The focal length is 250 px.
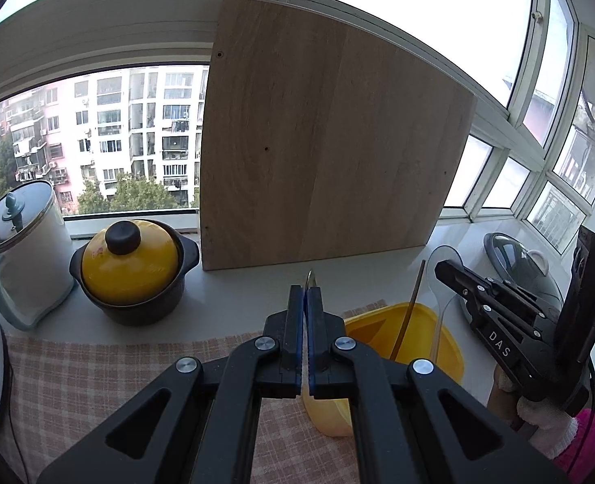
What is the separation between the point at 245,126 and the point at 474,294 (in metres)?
0.311

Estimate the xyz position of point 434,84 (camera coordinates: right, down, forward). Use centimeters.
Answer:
(25.3, -28.7, 34.3)

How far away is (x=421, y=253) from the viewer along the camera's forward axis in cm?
58.4

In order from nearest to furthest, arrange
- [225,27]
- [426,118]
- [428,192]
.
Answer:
[225,27] → [426,118] → [428,192]

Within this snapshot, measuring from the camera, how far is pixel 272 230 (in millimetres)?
408

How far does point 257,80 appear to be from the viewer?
0.262 meters

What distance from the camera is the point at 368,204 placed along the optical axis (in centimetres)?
45.2

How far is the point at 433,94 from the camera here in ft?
1.163

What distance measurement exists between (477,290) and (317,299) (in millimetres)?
135

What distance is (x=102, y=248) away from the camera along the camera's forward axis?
25.1 cm

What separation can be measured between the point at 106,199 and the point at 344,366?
1.692 feet

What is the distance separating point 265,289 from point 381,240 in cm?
27.7

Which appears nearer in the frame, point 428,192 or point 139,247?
point 139,247

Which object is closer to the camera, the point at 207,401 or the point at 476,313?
the point at 207,401

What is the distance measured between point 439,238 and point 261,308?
22.38 inches

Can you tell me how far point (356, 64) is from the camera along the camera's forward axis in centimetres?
28.7

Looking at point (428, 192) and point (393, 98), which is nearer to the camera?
point (393, 98)

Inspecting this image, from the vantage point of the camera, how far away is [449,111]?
39.0cm

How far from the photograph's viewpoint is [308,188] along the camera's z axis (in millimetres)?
385

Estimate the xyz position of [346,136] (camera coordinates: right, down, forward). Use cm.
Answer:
(7.4, -16.1, 35.2)

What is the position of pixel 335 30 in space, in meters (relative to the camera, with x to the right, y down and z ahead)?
(0.051, -0.286, 0.246)

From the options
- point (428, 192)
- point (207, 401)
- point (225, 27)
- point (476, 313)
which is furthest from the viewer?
point (428, 192)

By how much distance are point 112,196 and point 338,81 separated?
452 millimetres
